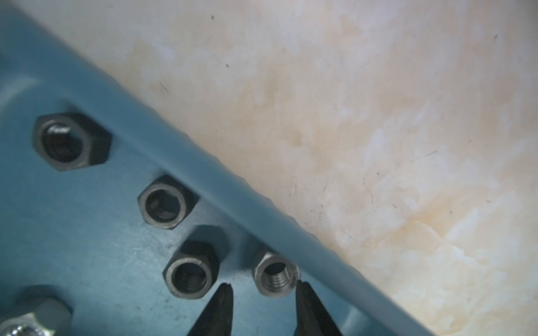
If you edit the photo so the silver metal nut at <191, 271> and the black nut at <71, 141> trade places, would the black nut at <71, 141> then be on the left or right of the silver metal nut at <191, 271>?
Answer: right
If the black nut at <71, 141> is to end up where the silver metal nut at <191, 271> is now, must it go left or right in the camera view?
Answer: right
